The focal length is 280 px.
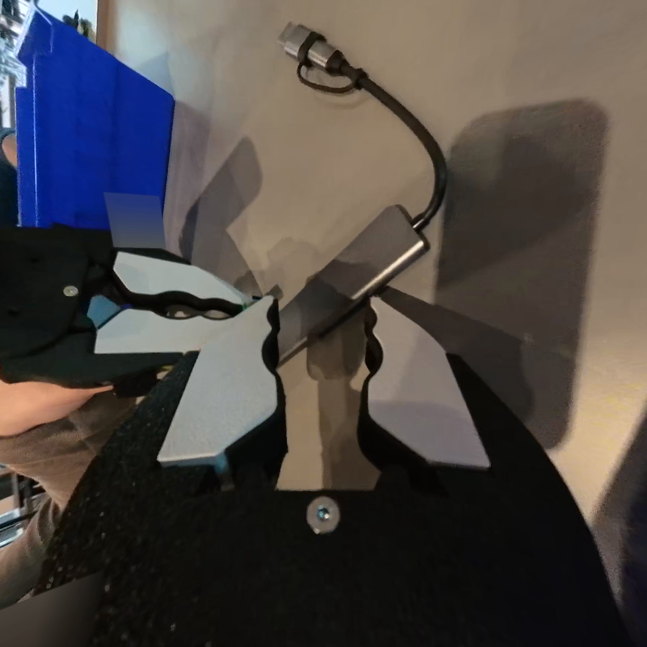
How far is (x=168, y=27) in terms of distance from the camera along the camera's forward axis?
287 mm

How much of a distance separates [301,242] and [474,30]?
12.0 cm

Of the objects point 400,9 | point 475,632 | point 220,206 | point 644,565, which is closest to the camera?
point 475,632

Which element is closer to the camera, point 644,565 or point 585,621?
point 585,621

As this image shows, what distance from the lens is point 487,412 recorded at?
74mm

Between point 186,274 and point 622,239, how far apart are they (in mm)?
201

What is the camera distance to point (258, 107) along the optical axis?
199 millimetres

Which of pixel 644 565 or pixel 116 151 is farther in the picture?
pixel 116 151

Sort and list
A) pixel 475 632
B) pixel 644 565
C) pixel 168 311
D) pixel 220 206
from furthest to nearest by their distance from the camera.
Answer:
1. pixel 220 206
2. pixel 168 311
3. pixel 644 565
4. pixel 475 632

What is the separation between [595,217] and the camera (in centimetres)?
9.2

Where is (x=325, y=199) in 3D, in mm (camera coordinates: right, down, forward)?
(1, -73, 164)

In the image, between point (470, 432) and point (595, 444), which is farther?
point (595, 444)

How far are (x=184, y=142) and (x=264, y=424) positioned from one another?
12.41 inches

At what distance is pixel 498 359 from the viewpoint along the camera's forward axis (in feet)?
0.37

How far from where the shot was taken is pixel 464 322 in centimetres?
11.9

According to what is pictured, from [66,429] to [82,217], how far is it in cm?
19.0

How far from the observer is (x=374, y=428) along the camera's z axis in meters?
0.07

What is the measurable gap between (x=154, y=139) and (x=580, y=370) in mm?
379

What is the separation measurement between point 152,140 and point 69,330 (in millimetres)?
241

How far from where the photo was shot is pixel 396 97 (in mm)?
134

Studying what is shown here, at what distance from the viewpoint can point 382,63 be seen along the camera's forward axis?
13.7 cm

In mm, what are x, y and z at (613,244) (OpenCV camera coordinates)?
(92, -25, 90)

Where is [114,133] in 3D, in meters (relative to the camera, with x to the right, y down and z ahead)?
(-0.193, -0.176, 0.255)
